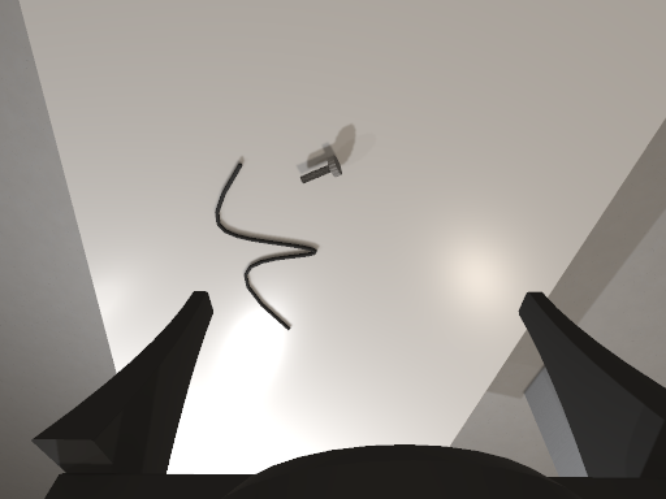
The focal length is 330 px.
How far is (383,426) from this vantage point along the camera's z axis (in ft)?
1.703

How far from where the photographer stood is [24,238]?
4.482 feet

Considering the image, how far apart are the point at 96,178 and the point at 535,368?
62.91 inches

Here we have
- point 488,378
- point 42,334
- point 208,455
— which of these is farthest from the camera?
point 42,334

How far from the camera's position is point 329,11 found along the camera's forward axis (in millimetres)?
258

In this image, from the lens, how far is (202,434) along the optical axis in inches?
23.51

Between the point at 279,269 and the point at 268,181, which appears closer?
the point at 268,181

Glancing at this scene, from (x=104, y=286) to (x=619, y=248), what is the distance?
1.382 m

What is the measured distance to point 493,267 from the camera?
353mm

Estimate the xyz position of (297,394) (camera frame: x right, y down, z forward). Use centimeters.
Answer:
(-5.4, 22.0, 50.5)

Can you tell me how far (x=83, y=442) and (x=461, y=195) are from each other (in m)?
0.320

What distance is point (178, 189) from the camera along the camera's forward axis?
0.353 m

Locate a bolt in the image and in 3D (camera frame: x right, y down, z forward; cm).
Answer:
(324, 170), at (-0.8, -7.3, 31.0)

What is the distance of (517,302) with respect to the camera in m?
0.372

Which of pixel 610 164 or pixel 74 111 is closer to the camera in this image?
pixel 610 164

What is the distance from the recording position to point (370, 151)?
0.309 meters

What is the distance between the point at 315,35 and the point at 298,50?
1.7 cm

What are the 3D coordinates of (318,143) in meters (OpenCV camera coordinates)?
(-0.014, -0.099, 0.311)
